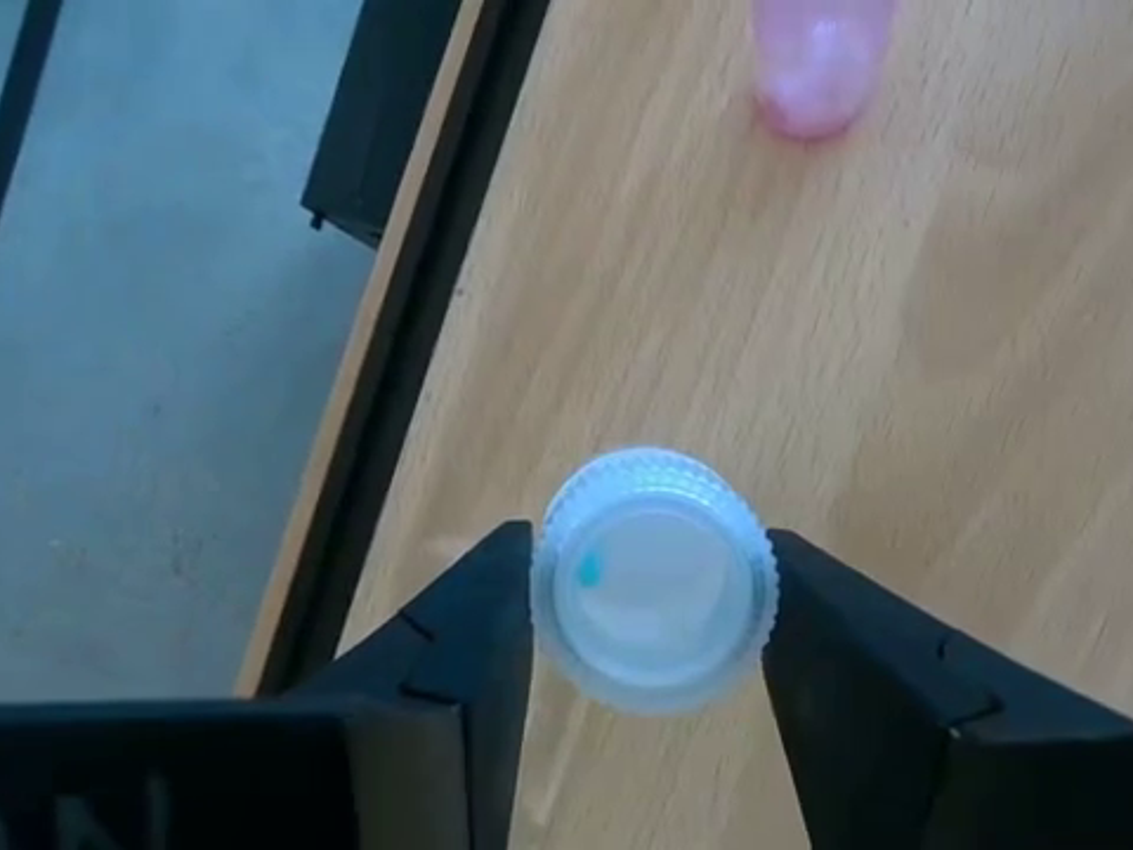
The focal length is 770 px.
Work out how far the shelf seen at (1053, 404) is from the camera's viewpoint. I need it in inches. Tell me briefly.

5.7 inches from the camera.

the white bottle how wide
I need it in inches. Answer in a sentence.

My estimate is 1.3 inches.

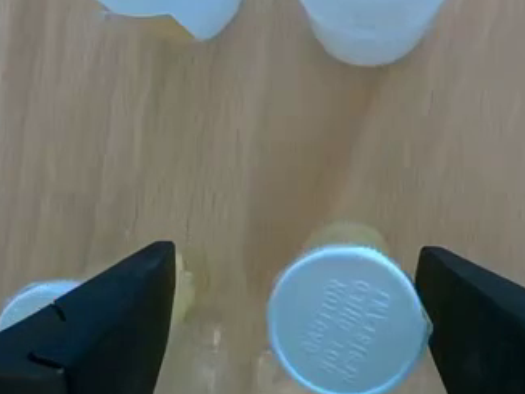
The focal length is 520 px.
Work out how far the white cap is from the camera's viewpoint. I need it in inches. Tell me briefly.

3.5 inches from the camera.

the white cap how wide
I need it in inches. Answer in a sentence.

My estimate is 1.1 inches.

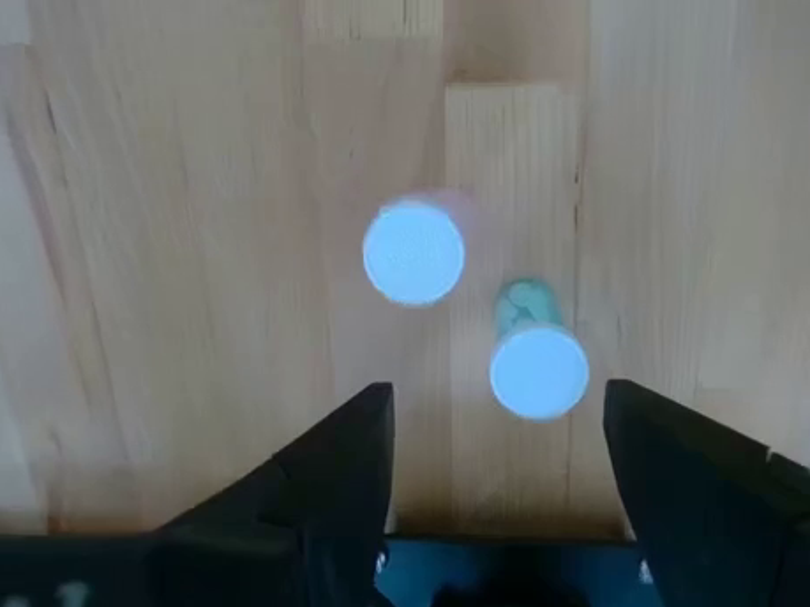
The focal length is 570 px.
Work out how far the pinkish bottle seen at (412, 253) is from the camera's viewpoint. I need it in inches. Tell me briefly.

5.7 inches from the camera.

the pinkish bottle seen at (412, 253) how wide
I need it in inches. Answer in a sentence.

My estimate is 1.0 inches.

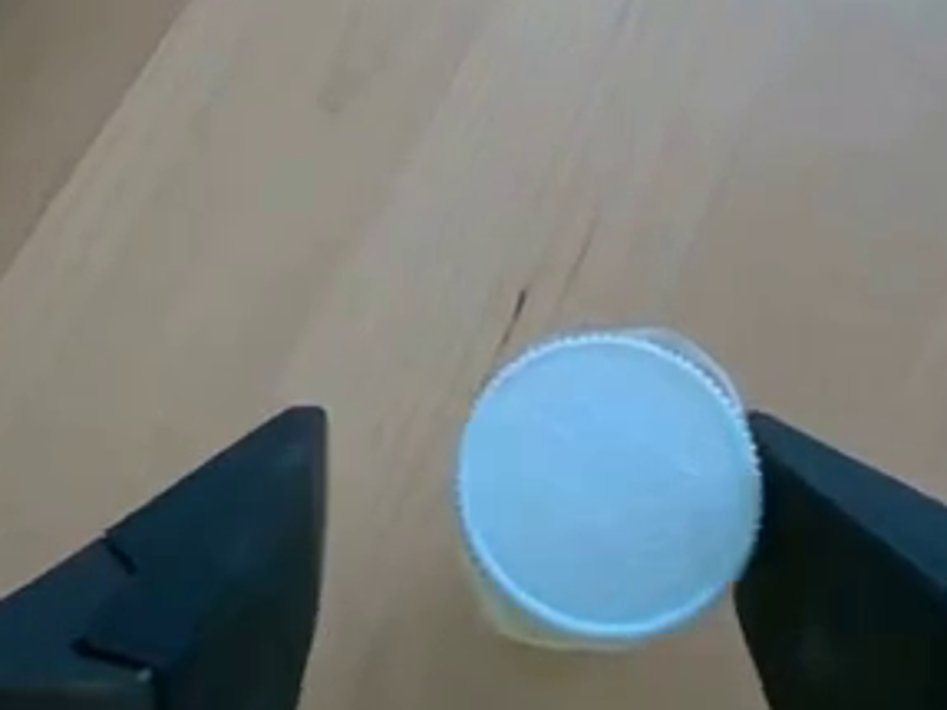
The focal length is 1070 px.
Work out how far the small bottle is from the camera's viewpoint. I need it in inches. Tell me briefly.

3.7 inches from the camera.

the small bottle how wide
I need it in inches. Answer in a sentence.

My estimate is 1.0 inches.

